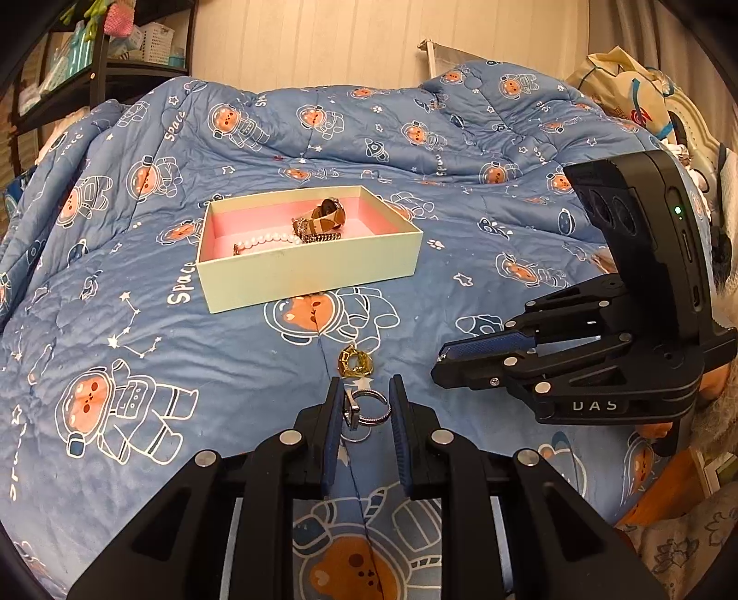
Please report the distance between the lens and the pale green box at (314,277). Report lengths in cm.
23.1 cm.
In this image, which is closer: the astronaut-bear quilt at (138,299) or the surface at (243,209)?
The astronaut-bear quilt at (138,299).
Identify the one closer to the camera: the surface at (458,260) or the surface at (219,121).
The surface at (458,260).
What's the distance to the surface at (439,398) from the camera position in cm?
16.8 cm.
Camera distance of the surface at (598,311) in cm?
12.1 cm.
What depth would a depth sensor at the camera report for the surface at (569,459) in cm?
12.9 cm.
